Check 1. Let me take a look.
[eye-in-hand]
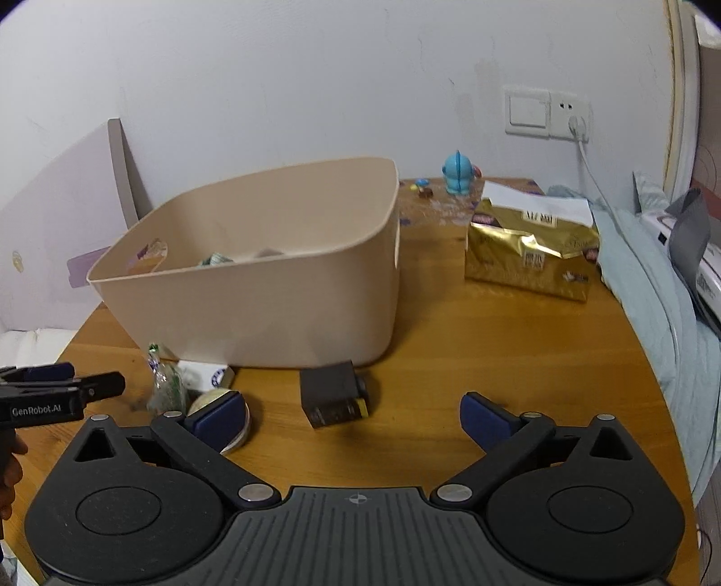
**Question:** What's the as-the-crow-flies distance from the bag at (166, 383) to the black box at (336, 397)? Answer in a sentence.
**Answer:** The estimated distance from the black box at (336, 397) to the bag at (166, 383) is 5.6 inches.

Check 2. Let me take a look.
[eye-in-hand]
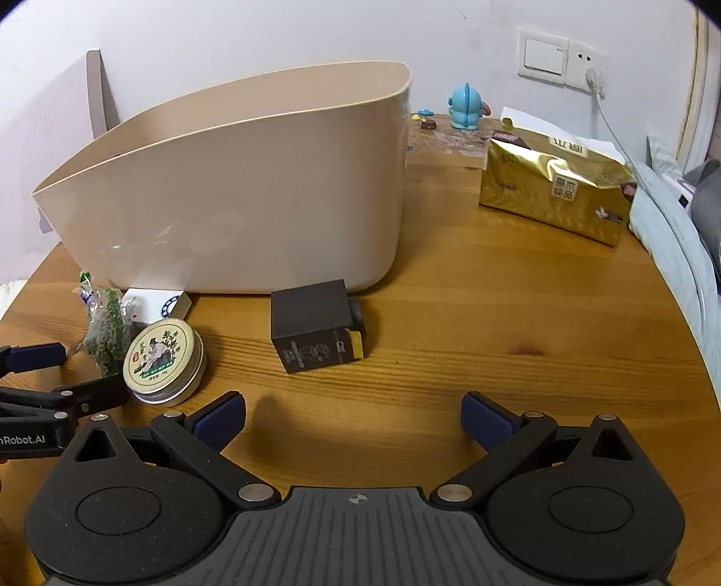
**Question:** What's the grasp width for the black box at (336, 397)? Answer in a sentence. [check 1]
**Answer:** Measured across, the black box at (336, 397) comes to 1.8 inches.

